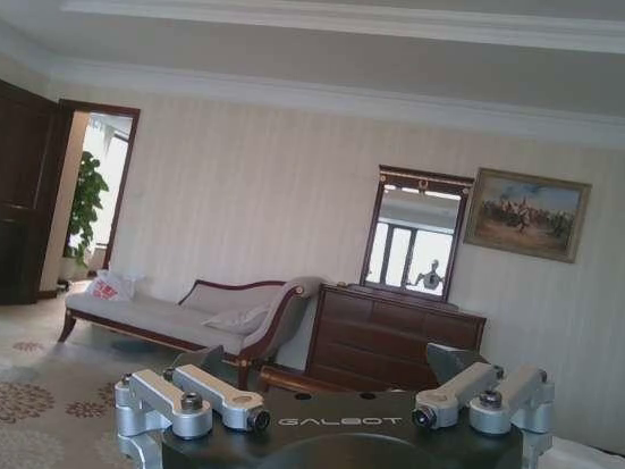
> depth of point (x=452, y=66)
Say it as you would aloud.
Two hundred ninety-three centimetres
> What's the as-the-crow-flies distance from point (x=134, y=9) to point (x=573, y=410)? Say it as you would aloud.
Four hundred eight centimetres
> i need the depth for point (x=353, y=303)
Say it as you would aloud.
Three hundred twelve centimetres
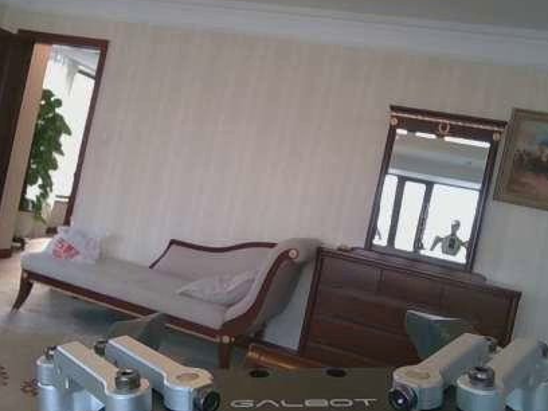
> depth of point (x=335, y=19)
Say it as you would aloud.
Three hundred sixty-one centimetres
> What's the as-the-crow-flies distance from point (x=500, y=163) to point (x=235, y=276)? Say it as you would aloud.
One hundred seventy-nine centimetres
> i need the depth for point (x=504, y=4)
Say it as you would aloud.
Three hundred centimetres
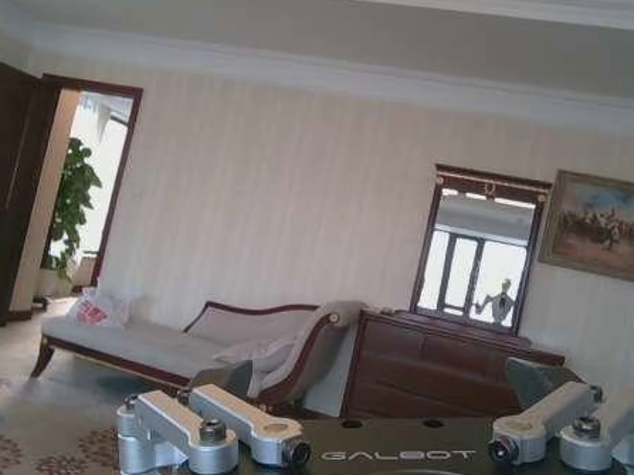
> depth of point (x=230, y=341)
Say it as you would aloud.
Three hundred seventy-two centimetres
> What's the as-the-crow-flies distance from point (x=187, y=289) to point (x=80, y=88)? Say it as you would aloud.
One hundred seventy-six centimetres
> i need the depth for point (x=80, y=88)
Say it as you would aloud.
Four hundred thirty-one centimetres
